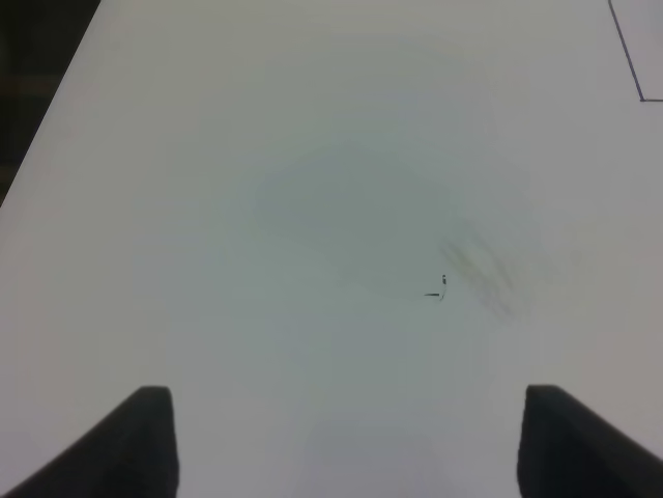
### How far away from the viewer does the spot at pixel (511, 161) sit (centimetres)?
Approximately 46.7 centimetres

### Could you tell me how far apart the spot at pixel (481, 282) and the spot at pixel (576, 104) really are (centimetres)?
Approximately 19.5 centimetres

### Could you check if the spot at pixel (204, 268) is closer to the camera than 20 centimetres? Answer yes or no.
No

